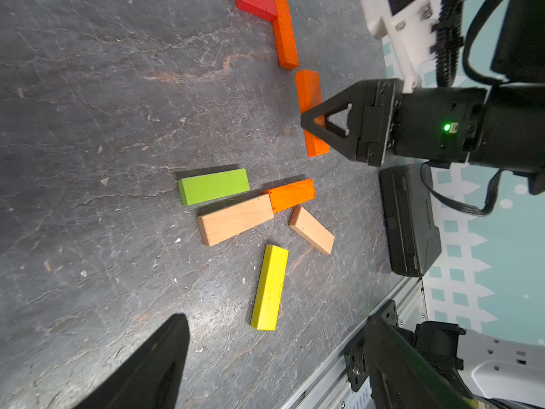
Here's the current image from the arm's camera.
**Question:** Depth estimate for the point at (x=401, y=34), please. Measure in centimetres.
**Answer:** 19 cm.

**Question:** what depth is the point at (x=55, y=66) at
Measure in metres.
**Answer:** 0.17 m.

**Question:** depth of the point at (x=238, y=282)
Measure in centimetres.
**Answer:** 26 cm.

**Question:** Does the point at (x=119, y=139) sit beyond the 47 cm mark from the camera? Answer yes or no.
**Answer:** No.

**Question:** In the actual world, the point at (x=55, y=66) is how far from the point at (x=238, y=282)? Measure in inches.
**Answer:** 9 in.

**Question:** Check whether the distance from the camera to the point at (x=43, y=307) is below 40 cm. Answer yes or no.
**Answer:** Yes.

